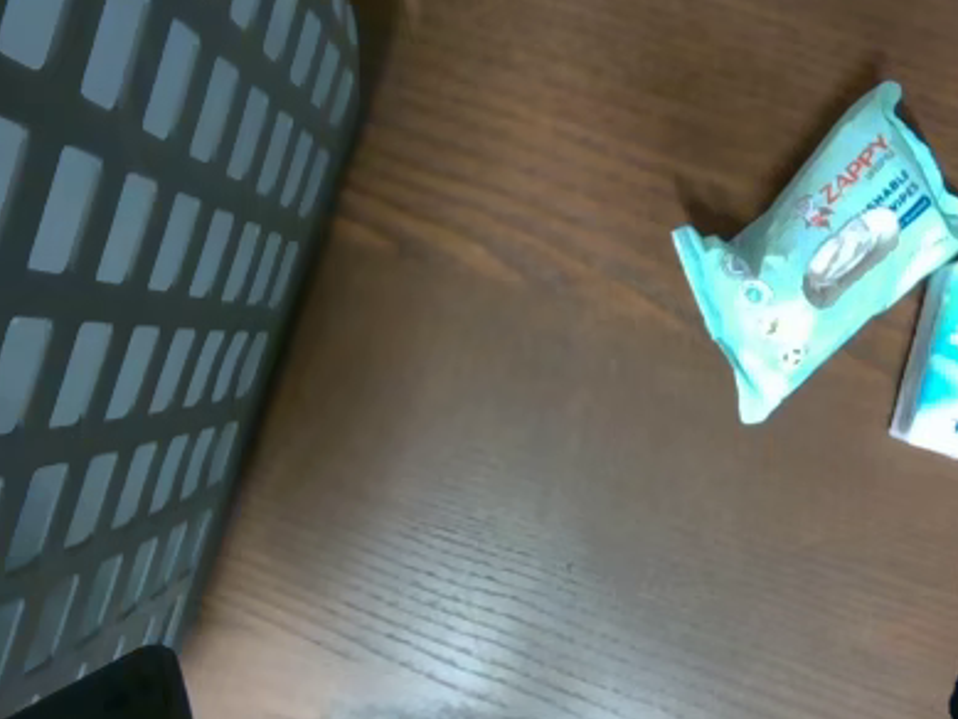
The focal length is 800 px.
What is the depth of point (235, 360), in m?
0.30
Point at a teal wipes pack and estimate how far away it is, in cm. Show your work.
Position in the image: (865, 225)
Opposite edges: (710, 331), (938, 169)
Size in the image = √((938 − 710)² + (331 − 169)²) = 280 px
Actual size ≈ 10.4 cm
Distance = focal length × actual size ÷ size in the image = 800 × 10.4 ÷ 280 = 29.7 cm
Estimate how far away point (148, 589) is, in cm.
29.1
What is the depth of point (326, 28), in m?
0.27
